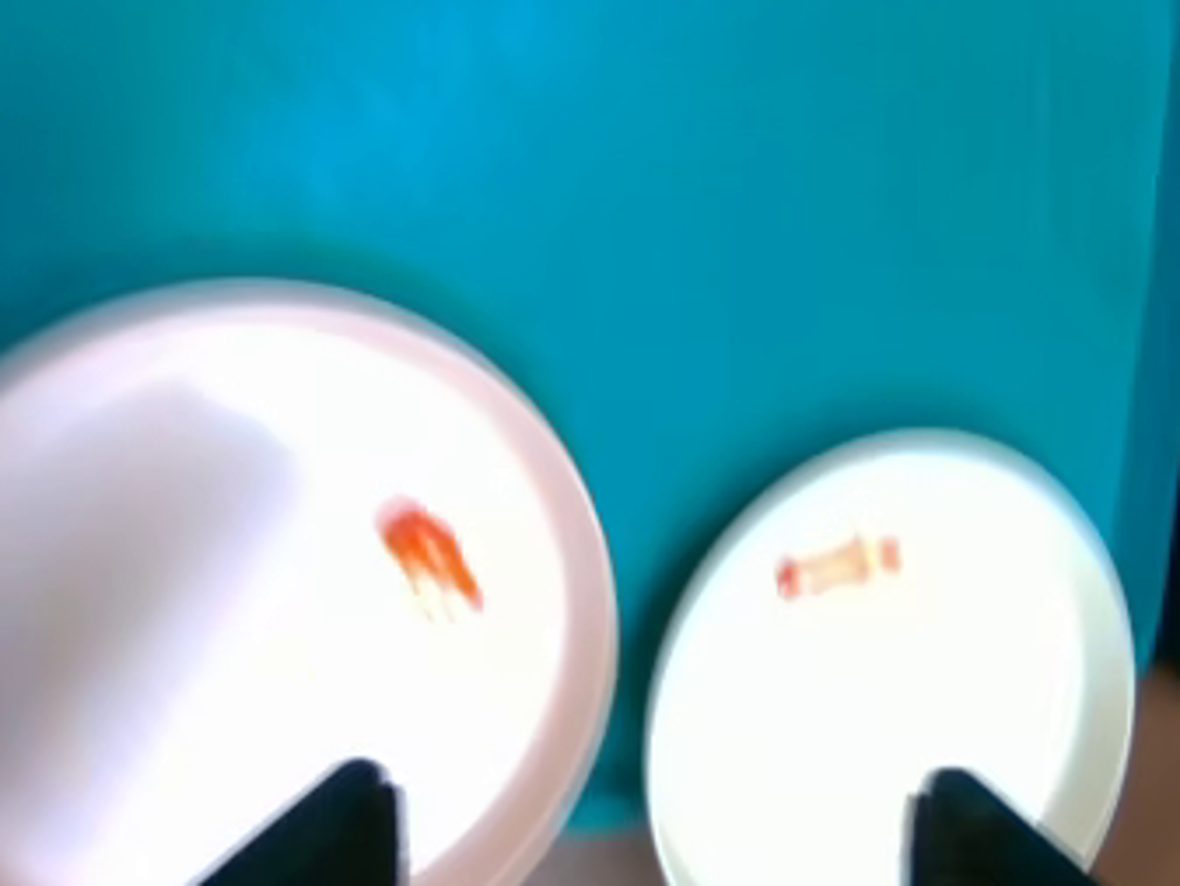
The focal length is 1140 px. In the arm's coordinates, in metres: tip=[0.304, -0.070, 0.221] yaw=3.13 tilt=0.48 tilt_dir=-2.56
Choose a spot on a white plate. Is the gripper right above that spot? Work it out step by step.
White plate: at (134, 635)
Spot straight below the gripper: (314, 393)
Offset right in the image ≈ -0.046 m
Offset up in the image ≈ -0.061 m
Image right, in the arm's axes = (cos(yaw), sin(yaw)) = (cos(3.13), sin(3.13)) = (-1.000, 0.012)
Image up, in the arm's axes = (-sin(yaw), cos(yaw)) = (-0.012, -1.000)
Move = offset right × image right + offset up × image up = -0.046 × (-1.000, 0.012) + (-0.061) × (-0.012, -1.000) = (0.047, 0.060) m
New position = tip + move = (0.304, -0.070) + (0.047, 0.060) = (0.351, -0.010) m
Length of the move = √(0.047² + 0.060²) = 0.076 m
Lined up (within 0.02 m)? 0.076 ≥ 0.02, so no
